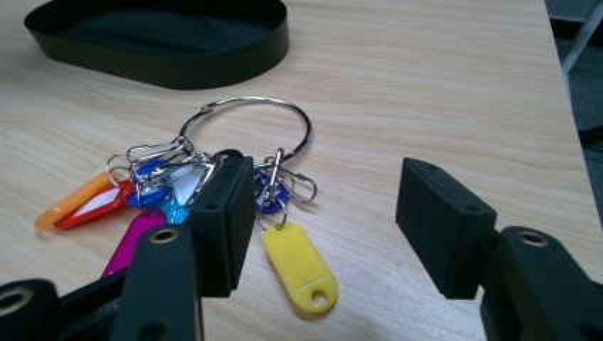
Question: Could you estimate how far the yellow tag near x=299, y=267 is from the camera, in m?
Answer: It's roughly 0.137 meters from the lens.

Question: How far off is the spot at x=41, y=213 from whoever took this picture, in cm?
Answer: Around 17.4 centimeters.

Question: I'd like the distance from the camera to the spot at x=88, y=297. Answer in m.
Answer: 0.062 meters, roughly.

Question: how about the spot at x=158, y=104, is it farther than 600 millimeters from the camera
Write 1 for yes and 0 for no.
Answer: 0

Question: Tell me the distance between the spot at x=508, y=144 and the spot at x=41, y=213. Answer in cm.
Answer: It's about 28.3 centimeters.

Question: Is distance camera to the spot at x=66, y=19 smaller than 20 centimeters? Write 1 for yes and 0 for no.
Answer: 0

